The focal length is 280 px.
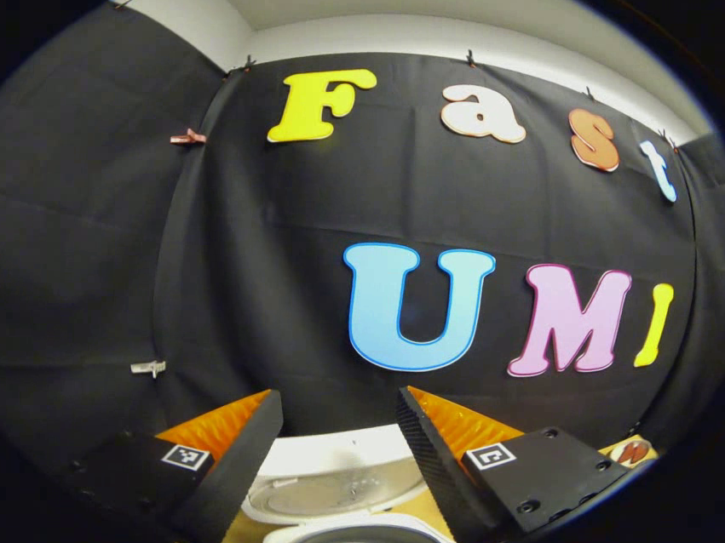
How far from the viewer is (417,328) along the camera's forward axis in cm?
55.9

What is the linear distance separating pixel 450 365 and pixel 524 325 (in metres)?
0.19

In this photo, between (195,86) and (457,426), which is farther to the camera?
(195,86)

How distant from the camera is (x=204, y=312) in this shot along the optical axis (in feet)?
1.97

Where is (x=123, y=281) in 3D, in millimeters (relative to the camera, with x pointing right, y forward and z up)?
(-568, 469, -31)

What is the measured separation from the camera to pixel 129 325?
481 millimetres

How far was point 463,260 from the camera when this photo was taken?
559mm

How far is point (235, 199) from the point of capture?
2.023 ft

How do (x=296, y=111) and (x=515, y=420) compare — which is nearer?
(x=515, y=420)

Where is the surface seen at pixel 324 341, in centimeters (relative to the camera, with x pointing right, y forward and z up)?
(-8.3, 58.4, -17.8)

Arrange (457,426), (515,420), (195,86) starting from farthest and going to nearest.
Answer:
(195,86), (515,420), (457,426)

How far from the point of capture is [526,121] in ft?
1.83

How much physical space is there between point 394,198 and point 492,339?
1.370ft

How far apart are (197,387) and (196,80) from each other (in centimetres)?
109.0

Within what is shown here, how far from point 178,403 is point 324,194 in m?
0.77

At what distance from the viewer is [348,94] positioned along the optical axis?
2.093 feet

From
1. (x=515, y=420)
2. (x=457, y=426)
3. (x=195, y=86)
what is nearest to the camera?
(x=457, y=426)

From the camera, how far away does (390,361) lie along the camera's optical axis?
55.3 cm

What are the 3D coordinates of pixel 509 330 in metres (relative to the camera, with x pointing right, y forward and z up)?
(0.324, 0.525, -0.147)

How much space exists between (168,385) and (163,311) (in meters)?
0.25

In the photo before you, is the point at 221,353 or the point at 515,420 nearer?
the point at 515,420

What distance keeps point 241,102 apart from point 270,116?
154 millimetres

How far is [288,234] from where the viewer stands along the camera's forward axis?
615 mm
